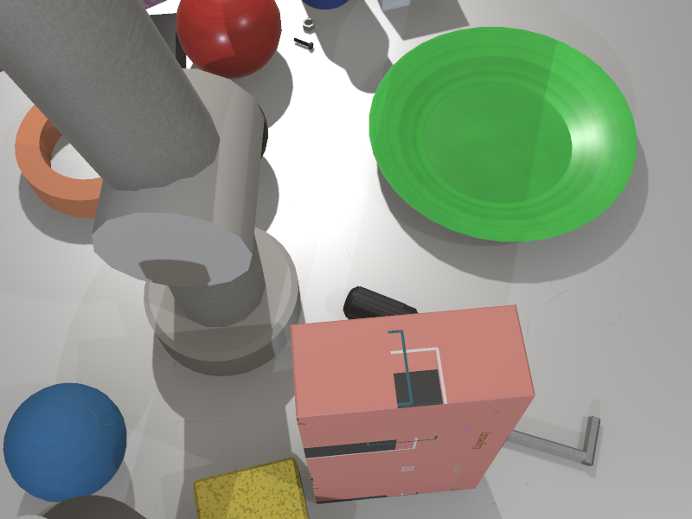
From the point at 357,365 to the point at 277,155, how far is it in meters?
0.298

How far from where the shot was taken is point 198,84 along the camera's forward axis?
37.0 cm

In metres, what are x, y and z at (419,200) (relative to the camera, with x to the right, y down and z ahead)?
(0.051, -0.041, 0.539)

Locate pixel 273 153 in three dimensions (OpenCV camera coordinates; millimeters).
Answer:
(-54, -79, 581)

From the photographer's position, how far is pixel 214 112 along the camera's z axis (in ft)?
1.205

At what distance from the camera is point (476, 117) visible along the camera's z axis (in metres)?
0.590

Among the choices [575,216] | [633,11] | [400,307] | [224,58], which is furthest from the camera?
[633,11]

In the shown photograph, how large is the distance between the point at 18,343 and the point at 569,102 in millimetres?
428

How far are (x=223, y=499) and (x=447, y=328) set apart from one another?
0.614ft

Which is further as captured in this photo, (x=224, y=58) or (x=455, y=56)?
(x=455, y=56)

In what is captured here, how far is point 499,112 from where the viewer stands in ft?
1.942

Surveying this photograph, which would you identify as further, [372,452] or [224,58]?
[224,58]

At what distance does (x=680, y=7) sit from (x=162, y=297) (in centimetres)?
48.1

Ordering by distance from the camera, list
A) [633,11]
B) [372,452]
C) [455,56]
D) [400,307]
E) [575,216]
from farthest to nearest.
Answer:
[633,11], [455,56], [575,216], [400,307], [372,452]

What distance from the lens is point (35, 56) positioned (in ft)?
0.883

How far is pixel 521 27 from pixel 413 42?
0.296ft

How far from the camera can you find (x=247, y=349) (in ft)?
1.554

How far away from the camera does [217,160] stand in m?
0.357

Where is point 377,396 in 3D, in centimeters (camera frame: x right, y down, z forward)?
(1.2, 5.4, 30.8)

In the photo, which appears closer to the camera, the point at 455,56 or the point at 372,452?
the point at 372,452

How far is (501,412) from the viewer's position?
1.065 feet

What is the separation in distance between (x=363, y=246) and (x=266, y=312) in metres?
0.096

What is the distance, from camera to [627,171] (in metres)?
0.544
